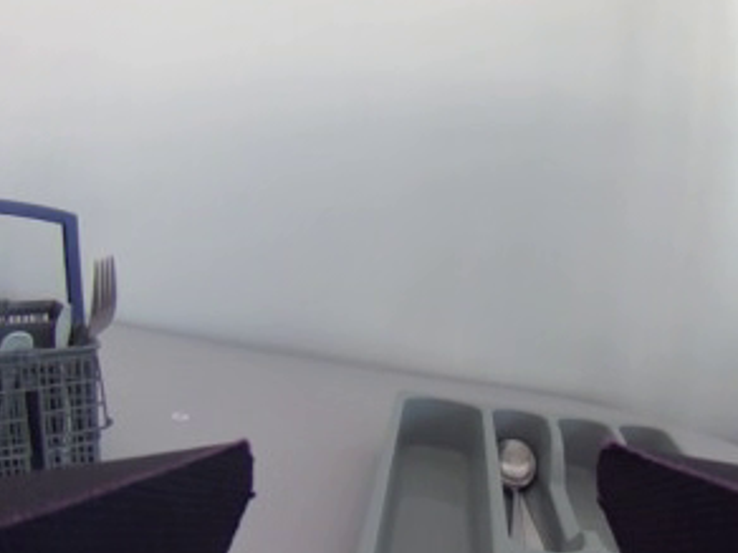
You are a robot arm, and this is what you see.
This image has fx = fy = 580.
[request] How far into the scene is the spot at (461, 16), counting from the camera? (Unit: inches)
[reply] about 29.1 in
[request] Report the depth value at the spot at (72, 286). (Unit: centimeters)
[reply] about 42.7 cm
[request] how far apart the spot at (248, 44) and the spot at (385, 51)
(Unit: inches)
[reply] about 7.8 in
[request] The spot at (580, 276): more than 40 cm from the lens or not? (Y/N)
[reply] Y
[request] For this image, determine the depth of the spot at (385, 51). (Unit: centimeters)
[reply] about 75.7 cm
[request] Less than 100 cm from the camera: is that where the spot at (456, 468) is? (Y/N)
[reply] Y
